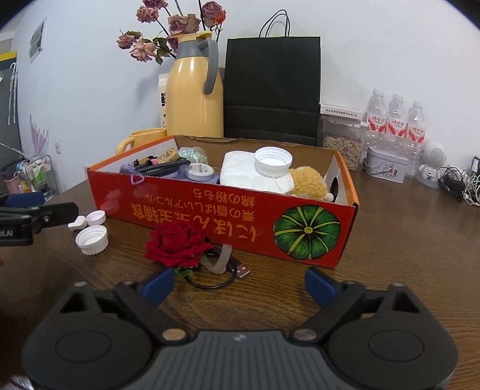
Q: distance from camera to the yellow plush at (310, 186)? (in centimetres) Round it. Format: JSON
A: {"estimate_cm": 27}
Q: How wide is the white plastic bottle cap at (272, 161), so I know how far to open the claw? (in centimetres) Round it. Format: JSON
A: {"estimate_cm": 4}
Q: What's the distance to the white plastic bottle cap at (272, 161) from the camera position? (in centimetres) Round it. Format: JSON
A: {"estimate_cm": 23}
Q: What distance is there between the white cloth at (239, 172) and the white plastic bottle cap at (272, 161)? (in centimetres) Round it. Format: JSON
A: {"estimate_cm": 4}
